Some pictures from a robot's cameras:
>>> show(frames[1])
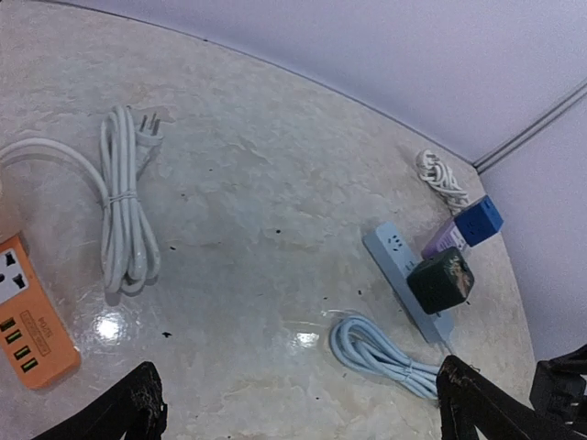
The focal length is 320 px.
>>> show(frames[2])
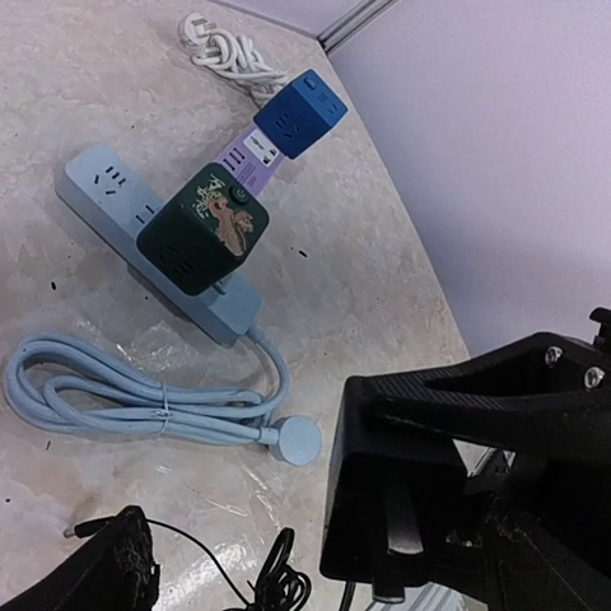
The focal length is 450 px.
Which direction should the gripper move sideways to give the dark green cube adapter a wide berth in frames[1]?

left

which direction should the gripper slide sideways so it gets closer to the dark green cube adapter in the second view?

left

